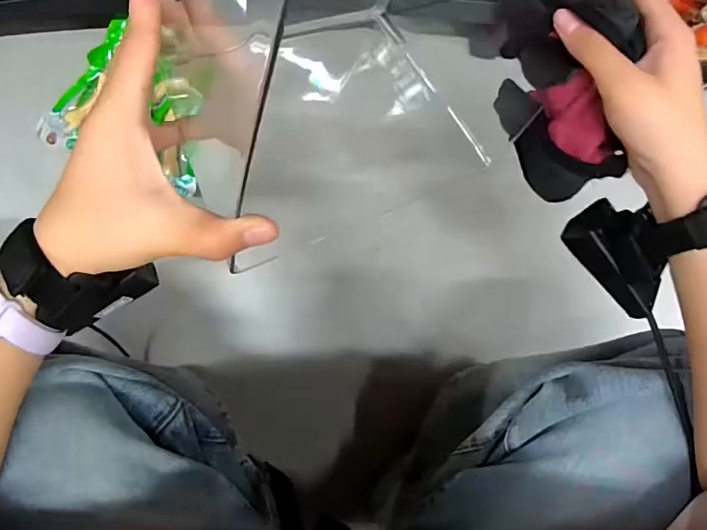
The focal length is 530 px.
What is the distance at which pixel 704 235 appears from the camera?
222 mm

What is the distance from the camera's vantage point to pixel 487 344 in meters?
0.659

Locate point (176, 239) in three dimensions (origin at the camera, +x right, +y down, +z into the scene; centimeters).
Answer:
(-7.5, -1.0, 21.5)

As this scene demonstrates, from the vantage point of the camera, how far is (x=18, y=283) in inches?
7.92

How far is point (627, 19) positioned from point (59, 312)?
1.034ft

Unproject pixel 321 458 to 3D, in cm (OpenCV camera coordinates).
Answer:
(-4.1, 25.8, 65.8)

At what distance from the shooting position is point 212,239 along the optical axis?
21.3 cm

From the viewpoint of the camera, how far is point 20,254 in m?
0.209

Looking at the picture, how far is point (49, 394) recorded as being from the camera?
0.281 meters

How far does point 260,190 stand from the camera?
65.7cm

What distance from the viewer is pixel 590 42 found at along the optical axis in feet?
0.739

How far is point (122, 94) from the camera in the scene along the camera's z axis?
0.211 meters

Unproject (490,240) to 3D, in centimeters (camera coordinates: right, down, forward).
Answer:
(17.3, -2.9, 64.3)
